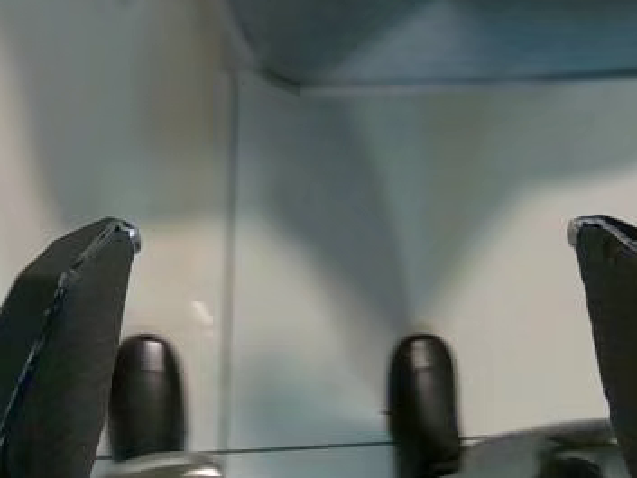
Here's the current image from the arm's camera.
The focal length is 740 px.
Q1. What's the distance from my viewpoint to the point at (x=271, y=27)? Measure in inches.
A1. ~12.9 inches.

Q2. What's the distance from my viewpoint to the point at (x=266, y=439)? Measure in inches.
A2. ~27.0 inches.

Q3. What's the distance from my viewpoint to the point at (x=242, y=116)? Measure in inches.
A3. ~26.9 inches.

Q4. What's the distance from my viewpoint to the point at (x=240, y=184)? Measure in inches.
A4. ~26.9 inches.

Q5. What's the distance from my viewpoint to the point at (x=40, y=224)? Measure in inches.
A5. ~25.1 inches.

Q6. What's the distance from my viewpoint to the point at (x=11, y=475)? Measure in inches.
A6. ~2.8 inches.

